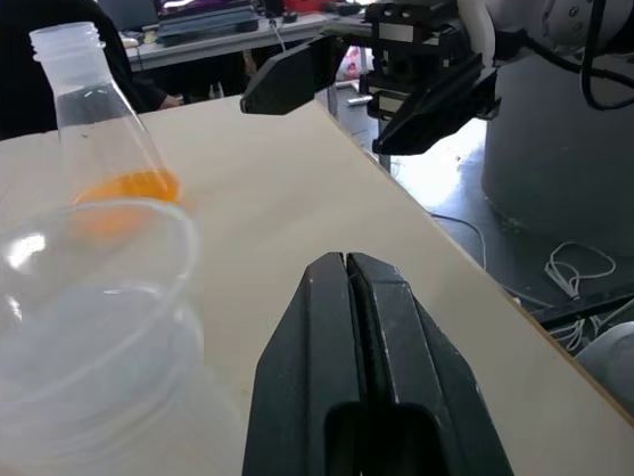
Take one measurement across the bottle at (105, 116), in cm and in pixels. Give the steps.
True size ≈ 12.6 cm
Opposite edges: (82, 23), (126, 196)
Size in pixels = √((126 - 82)² + (196 - 23)²) = 179 px
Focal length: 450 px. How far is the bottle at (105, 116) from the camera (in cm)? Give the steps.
Depth = focal length · true size / size in pixels = 450 · 12.6 / 179 = 31.7 cm
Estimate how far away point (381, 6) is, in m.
0.221
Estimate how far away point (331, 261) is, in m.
0.085
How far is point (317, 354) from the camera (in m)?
0.062
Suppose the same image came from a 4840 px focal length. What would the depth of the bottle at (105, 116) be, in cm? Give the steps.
Depth = focal length · true size / size in pixels = 4840 · 12.6 / 179 = 340.7 cm
